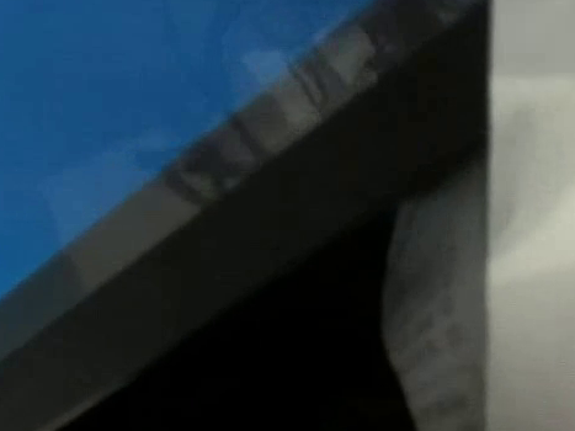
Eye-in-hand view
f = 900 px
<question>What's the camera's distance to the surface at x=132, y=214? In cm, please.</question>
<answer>Depth: 12.9 centimeters.</answer>
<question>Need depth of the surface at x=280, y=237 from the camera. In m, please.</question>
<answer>0.120 meters from the camera.</answer>
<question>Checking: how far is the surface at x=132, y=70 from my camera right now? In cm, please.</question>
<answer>The surface at x=132, y=70 sits about 12.1 centimeters away.</answer>
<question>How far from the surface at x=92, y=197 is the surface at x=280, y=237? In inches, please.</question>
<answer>Somewhere around 1.1 inches.</answer>
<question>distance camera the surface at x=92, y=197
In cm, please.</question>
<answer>I'd estimate 13.0 centimeters.</answer>
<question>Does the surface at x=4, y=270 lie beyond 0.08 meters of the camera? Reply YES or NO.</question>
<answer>YES</answer>
